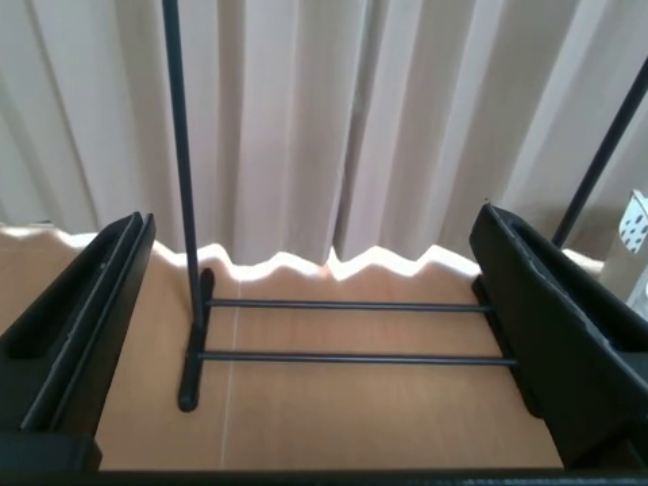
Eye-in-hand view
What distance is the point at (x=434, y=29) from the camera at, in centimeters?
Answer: 92.2
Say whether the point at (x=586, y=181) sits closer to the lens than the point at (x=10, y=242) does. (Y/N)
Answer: Y
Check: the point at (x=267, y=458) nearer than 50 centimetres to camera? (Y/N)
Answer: N
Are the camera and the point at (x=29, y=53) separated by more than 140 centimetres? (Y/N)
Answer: N
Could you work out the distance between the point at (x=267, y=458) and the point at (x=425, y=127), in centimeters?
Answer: 78.7
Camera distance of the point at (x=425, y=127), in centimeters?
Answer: 105.1
